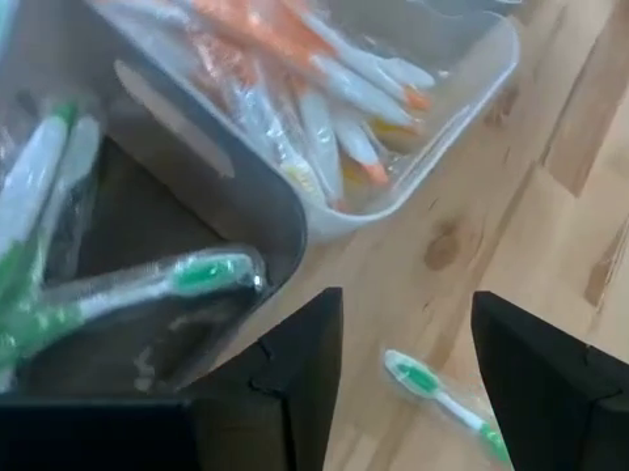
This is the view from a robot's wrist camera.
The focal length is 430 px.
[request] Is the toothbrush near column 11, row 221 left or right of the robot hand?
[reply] left
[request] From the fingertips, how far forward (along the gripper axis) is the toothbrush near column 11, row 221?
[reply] approximately 2.0 in
